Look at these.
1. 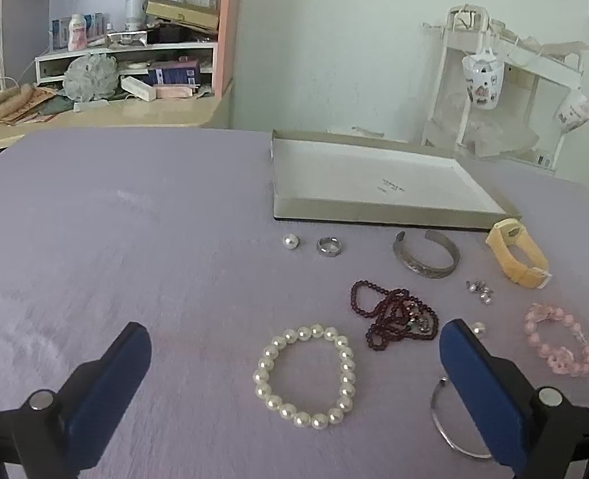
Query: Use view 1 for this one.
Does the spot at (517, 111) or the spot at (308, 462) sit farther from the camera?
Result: spot at (517, 111)
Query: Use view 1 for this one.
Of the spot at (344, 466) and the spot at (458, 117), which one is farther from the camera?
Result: spot at (458, 117)
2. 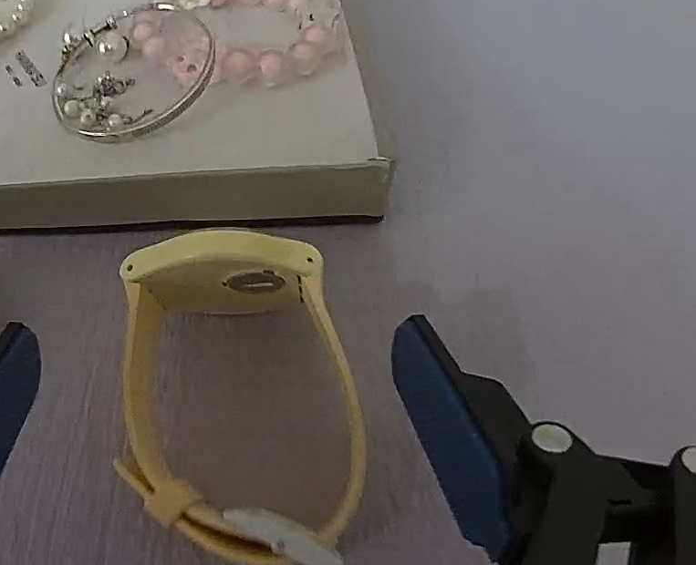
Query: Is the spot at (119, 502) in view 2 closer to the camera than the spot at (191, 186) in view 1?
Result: yes
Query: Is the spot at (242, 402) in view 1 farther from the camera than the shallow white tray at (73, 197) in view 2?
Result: yes
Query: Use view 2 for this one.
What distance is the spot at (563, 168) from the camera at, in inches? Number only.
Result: 8
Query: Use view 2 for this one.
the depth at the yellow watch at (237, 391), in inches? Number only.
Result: 6
